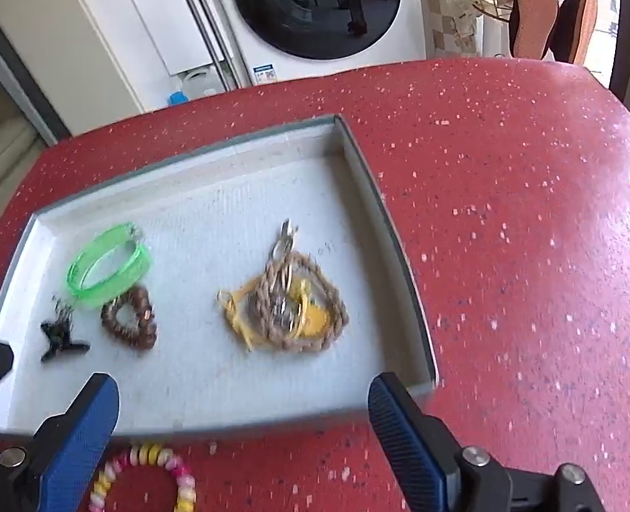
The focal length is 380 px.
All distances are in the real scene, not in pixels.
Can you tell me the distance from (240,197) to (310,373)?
0.497 feet

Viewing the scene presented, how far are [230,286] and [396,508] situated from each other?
16.2 centimetres

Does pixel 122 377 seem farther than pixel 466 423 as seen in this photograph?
Yes

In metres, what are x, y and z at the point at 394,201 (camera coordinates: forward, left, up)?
(0.264, -0.057, 0.039)

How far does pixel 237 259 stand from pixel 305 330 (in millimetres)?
76

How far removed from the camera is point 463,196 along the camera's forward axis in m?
0.256

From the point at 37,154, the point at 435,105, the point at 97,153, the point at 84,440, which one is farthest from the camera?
the point at 37,154

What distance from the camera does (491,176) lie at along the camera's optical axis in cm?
26.4

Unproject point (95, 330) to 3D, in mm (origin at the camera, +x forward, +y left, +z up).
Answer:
(231, 151, -51)

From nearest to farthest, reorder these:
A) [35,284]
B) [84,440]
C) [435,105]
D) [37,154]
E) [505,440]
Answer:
[84,440], [505,440], [35,284], [435,105], [37,154]

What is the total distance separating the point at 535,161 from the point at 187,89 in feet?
3.970

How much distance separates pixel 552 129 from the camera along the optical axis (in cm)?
28.9

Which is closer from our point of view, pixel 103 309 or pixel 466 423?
pixel 466 423

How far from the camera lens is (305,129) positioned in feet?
0.931

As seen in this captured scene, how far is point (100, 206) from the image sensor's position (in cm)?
29.7

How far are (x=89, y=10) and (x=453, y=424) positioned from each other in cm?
105.8

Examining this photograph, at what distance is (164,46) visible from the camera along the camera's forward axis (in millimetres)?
1072

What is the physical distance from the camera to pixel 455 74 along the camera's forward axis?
1.175 feet

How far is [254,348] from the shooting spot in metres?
0.207

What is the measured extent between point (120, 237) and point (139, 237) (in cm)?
3.4

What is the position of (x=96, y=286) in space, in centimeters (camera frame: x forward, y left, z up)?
(22.2, 14.3, -1.9)

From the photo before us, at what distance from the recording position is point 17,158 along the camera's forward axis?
867 millimetres

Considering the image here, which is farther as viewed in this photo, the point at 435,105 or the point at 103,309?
the point at 435,105
